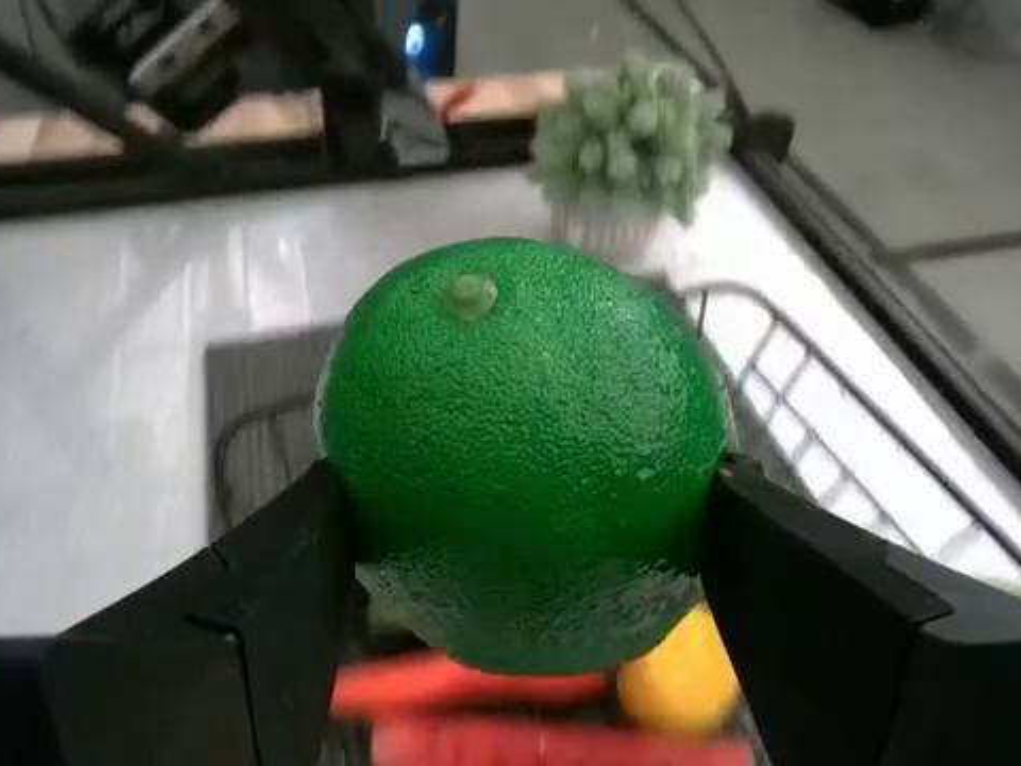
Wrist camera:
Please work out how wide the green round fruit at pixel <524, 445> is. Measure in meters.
I'd put it at 0.056 meters.

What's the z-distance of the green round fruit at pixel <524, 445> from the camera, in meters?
That's 0.088 meters.

